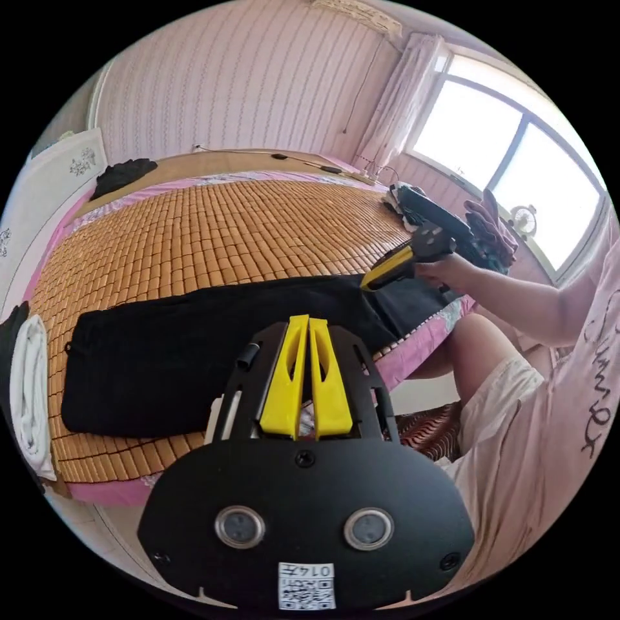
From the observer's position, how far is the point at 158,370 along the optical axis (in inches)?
7.48

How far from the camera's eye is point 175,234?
1.197ft

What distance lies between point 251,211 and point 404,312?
0.520 meters

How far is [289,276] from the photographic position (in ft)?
1.198

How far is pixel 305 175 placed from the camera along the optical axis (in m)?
0.859

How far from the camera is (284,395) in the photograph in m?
0.071

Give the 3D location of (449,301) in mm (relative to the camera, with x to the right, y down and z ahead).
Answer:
(445, -49, 490)

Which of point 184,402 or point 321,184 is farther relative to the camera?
point 321,184

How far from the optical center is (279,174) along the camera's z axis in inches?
30.82

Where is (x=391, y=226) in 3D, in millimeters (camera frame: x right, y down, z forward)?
(350, -396, 695)

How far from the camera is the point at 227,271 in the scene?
0.332 meters

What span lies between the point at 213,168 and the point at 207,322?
3.403ft

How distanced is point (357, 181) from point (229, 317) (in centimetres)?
137.5

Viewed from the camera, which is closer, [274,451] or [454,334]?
[274,451]

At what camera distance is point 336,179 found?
96.3 centimetres

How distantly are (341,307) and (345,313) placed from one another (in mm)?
14

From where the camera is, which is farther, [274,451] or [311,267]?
[311,267]
